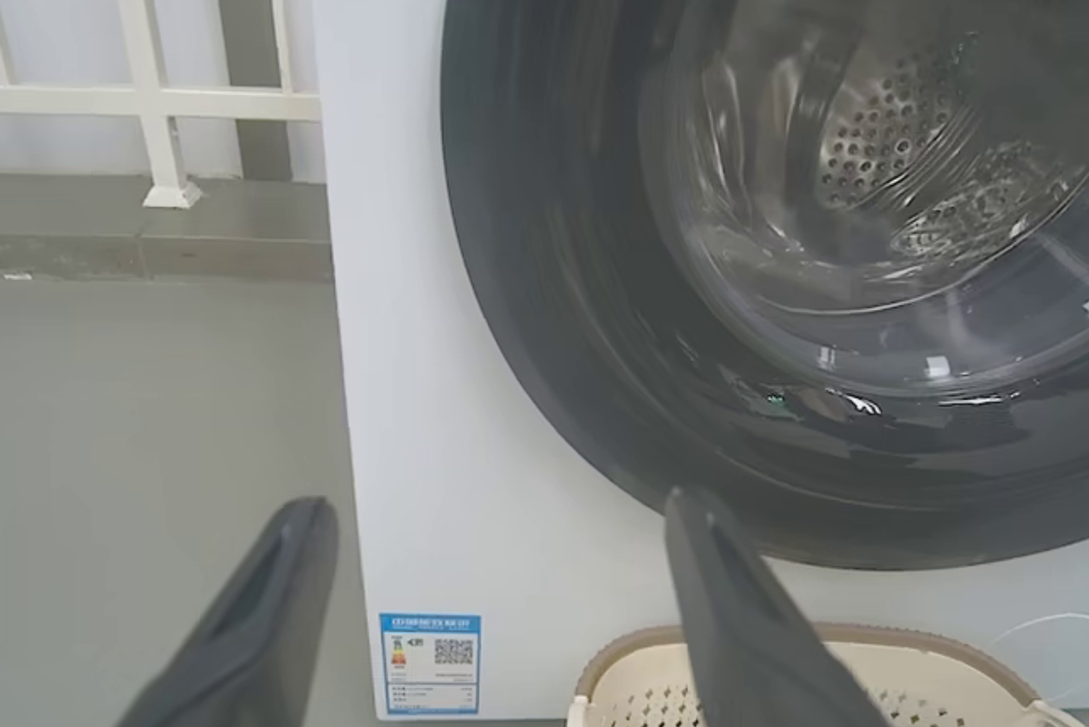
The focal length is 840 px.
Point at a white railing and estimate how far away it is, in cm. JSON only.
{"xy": [24, 95], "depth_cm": 96.2}
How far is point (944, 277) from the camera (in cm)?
46.8
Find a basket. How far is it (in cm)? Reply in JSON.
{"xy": [972, 719], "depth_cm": 51.4}
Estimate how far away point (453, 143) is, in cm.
33.2
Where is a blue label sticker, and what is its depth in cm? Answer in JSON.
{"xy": [431, 643], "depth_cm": 52.3}
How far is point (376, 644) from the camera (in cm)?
52.0
